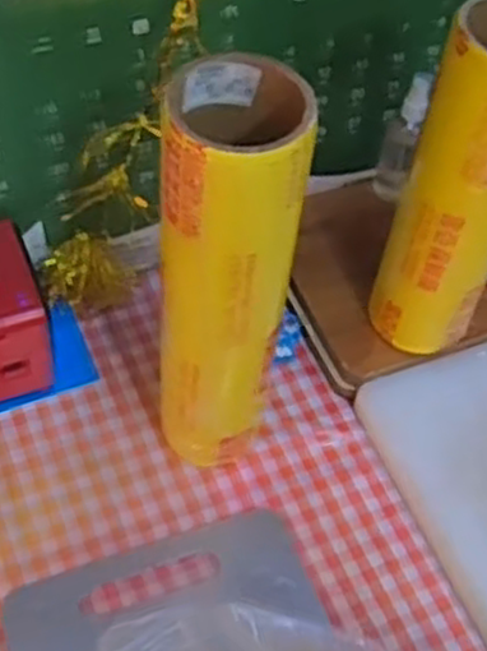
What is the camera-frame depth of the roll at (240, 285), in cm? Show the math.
Edge pixels: (235, 53), (235, 457)
Physical size across the view ≈ 30.0 cm
Size in pixels = 457 - 53 = 404 px
Focal length ≈ 920 px
Distance from the camera = focal length · physical size / size in pixels = 920 · 30.0 / 404 = 68.3 cm
